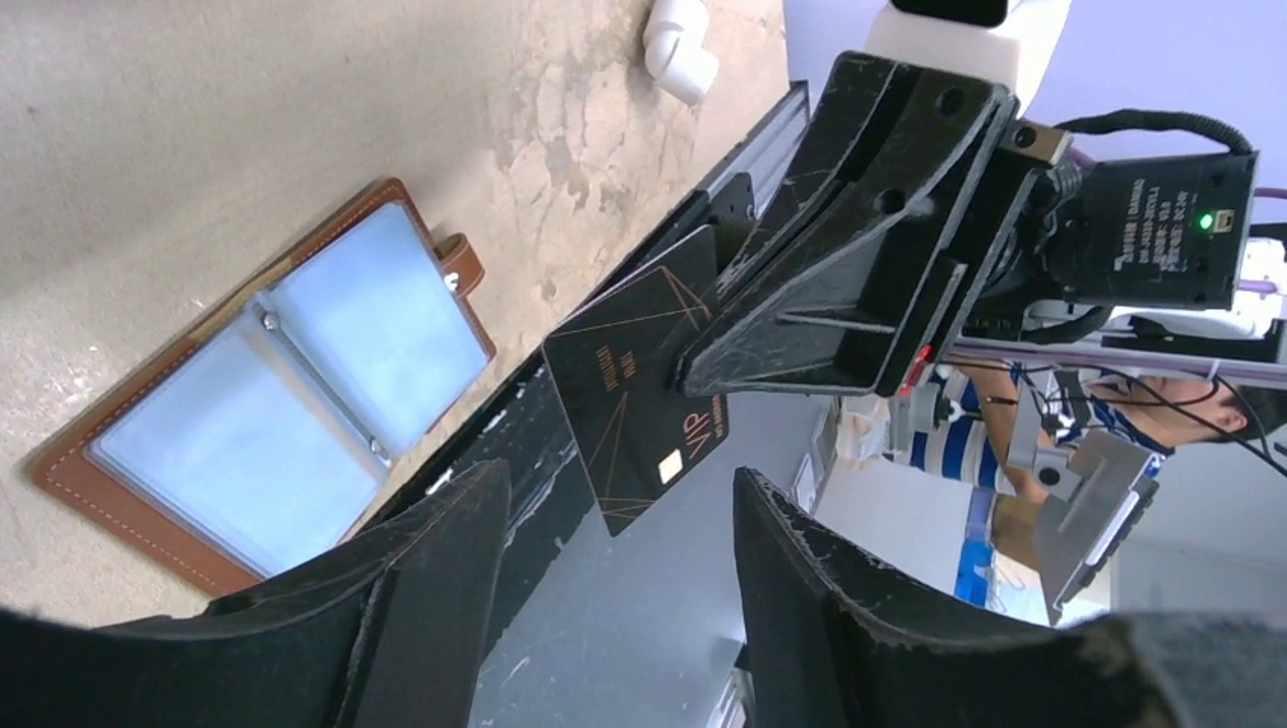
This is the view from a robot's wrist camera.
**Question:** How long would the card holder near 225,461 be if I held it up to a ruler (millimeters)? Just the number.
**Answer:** 169

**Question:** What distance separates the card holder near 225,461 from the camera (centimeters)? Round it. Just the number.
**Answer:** 23

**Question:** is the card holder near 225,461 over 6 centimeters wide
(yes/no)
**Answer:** Yes

